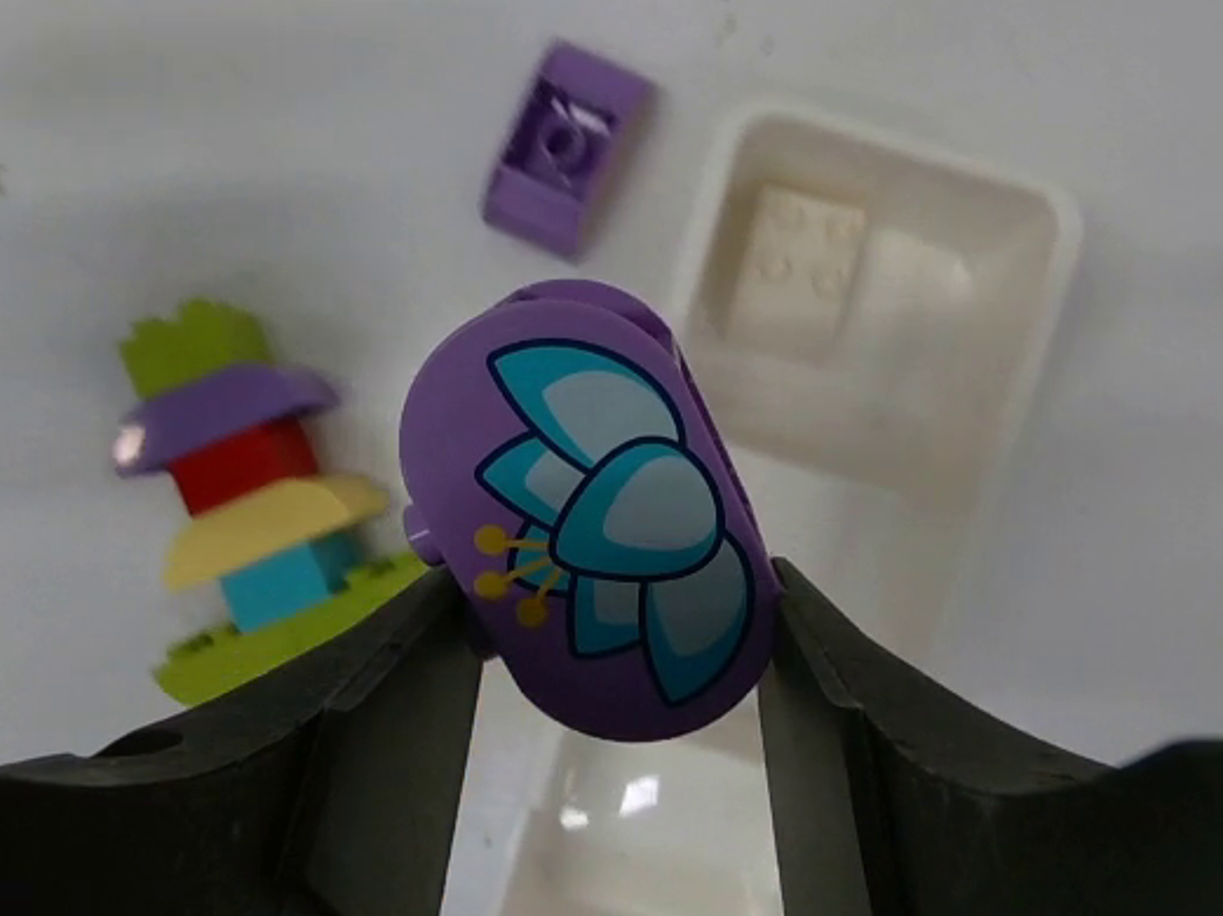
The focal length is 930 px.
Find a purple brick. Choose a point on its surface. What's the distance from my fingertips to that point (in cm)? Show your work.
Where the fingertips would meet: at (618, 579), depth ~ 14.9 cm
Purple brick: at (583, 102), depth ~ 27.8 cm
Ahead = object depth - fingertip depth = 27.8 - 14.9 = 12.9 cm
Right of the fingertips ~ -1.6 cm
Down from the fingertips ~ -12.7 cm
Straight-line distance = sqrt(ahead**2 + right**2 + down**2) = sqrt(12.9**2 + (-1.6)**2 + (-12.7)**2) = 18.2 cm
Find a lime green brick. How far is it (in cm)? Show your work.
Location: (167, 351)
Edges: (126, 363), (258, 322)
Apparent span = sqrt((258 - 126)**2 + (363 - 322)**2) = 138 px
Physical span ~ 4.1 cm
Distance from the camera = focal length * physical span / apparent span = 930 * 4.1 / 138 = 27.6 cm
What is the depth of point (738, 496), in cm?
12.0
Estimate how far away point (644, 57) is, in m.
0.296
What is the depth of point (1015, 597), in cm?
30.4
